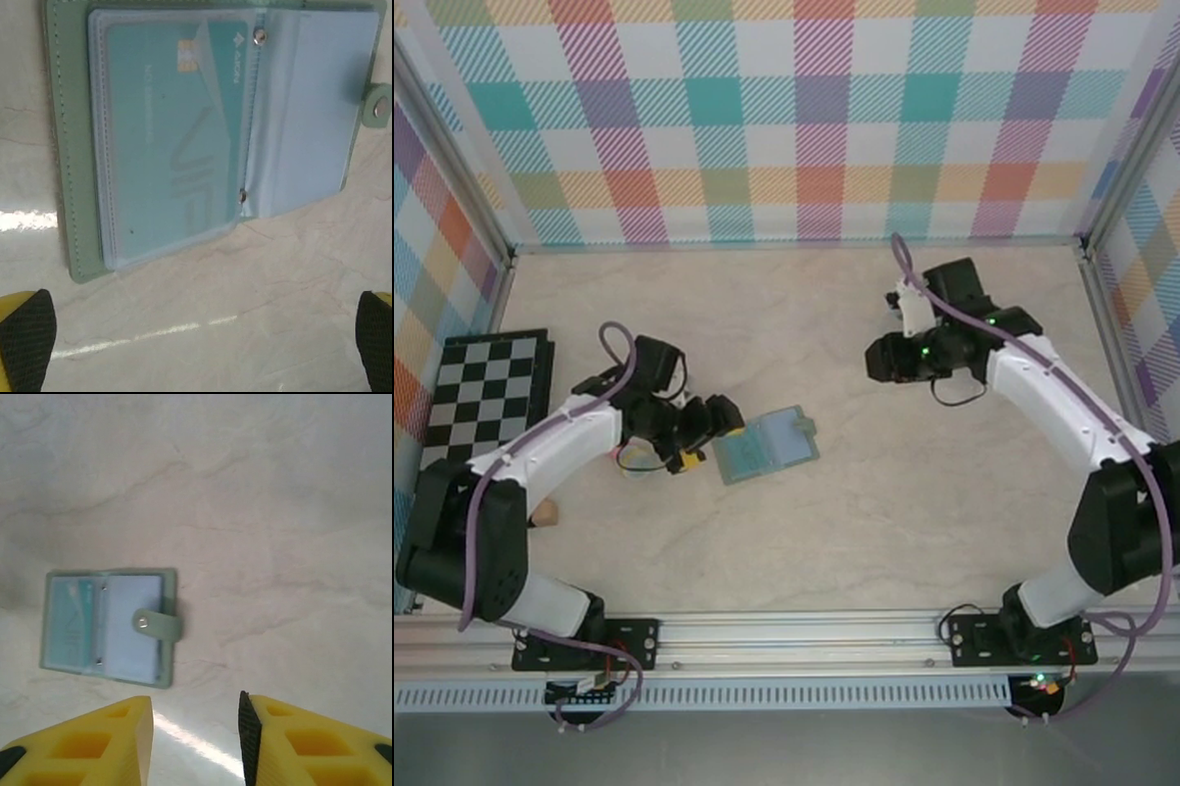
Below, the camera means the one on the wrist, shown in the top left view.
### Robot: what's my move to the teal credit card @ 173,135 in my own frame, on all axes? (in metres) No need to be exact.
0.01m left, 0.02m up, 0.07m forward

